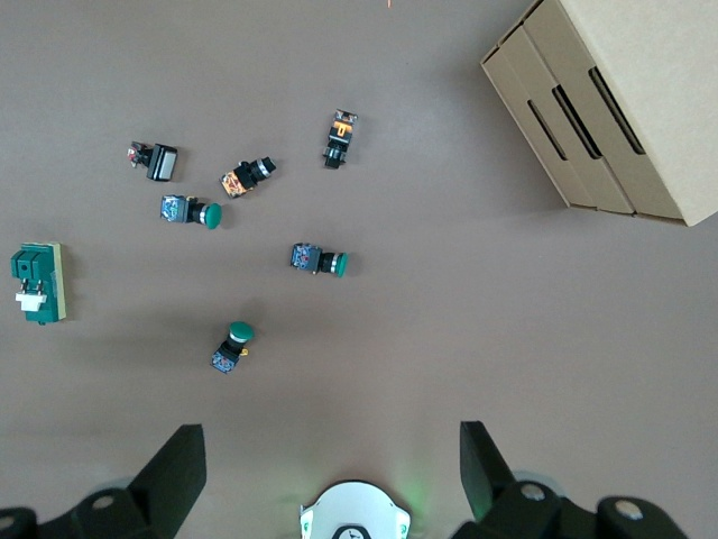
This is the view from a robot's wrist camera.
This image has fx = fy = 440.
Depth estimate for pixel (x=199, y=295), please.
Pixel (x=199, y=295) sits 67 centimeters from the camera.

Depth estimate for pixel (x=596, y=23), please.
Pixel (x=596, y=23) sits 35 centimeters from the camera.

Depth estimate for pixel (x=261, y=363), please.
Pixel (x=261, y=363) sits 70 centimeters from the camera.

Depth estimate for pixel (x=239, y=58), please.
Pixel (x=239, y=58) sits 60 centimeters from the camera.

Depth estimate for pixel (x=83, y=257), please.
Pixel (x=83, y=257) sits 67 centimeters from the camera.

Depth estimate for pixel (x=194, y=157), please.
Pixel (x=194, y=157) sits 63 centimeters from the camera.

